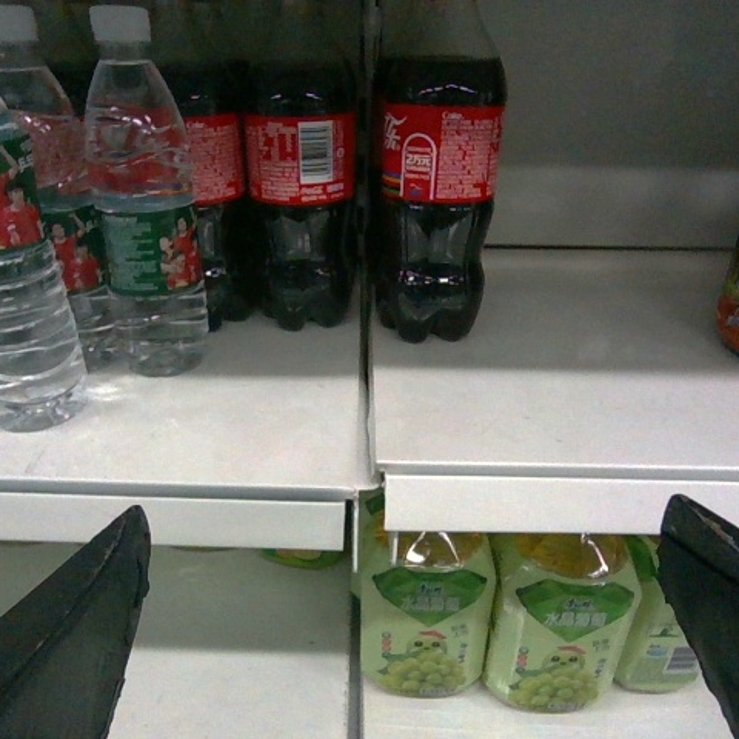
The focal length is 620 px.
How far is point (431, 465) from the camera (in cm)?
32.7
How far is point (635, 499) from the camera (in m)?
0.33
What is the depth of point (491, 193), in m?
0.41
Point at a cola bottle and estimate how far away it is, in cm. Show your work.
Position in the image: (447, 83)
Endpoints: (382, 169), (495, 173)
Apparent size = sqrt((495 - 382)^2 + (173 - 169)^2) = 113 px
Physical size ≈ 7.3 cm
Distance = focal length * physical size / apparent size = 620 * 7.3 / 113 = 40.1 cm
